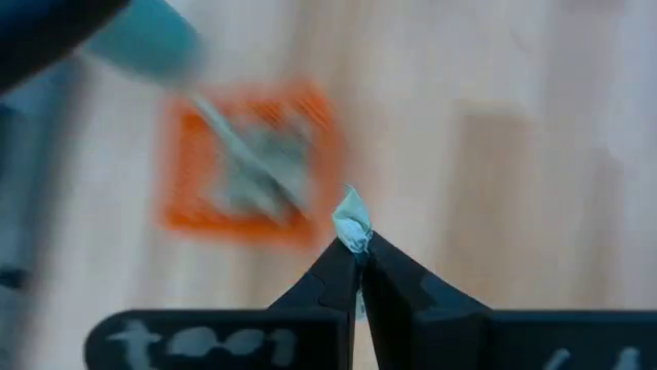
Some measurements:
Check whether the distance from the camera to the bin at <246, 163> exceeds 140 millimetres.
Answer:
yep
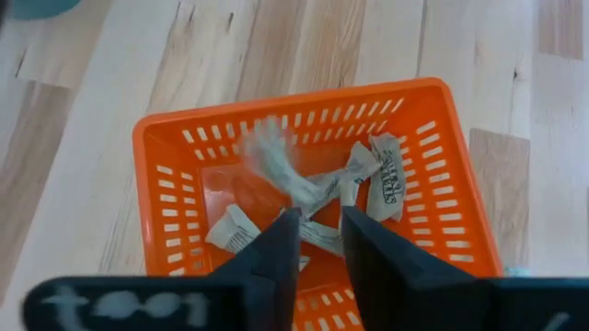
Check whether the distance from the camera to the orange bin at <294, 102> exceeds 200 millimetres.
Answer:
nope
